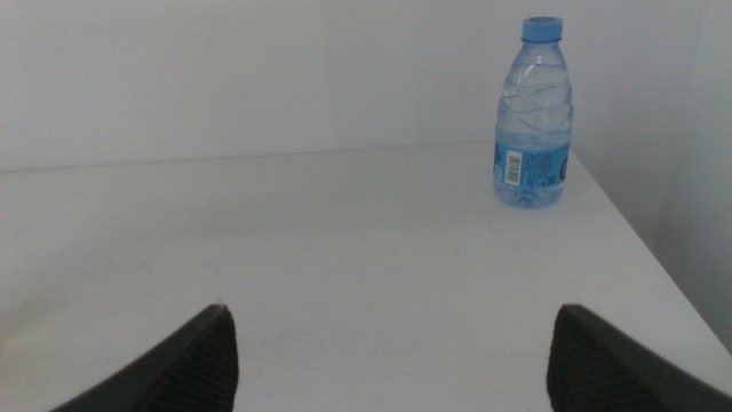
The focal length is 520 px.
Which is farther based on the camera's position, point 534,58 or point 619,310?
point 534,58

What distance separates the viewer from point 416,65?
58.5cm

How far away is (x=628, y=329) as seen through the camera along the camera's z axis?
34.6 centimetres

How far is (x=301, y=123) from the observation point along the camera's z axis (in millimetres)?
625

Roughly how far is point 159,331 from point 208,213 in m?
0.164

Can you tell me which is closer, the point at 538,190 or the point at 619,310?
the point at 619,310

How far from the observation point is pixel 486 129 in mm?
626

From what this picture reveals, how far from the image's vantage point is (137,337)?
0.373 m

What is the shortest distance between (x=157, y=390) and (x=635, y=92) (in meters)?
0.635

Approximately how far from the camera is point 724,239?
53.4 cm

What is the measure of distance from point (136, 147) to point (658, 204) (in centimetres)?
66.2

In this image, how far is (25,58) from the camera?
1.933 feet

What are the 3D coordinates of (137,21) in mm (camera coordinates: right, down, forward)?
(-247, -199, 564)

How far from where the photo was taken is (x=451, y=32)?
565 millimetres

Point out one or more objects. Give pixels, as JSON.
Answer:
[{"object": "water bottle", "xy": [534, 115]}]

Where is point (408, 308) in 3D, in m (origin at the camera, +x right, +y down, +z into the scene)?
(0.032, 0.076, 0.382)

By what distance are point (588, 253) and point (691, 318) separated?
0.301 ft
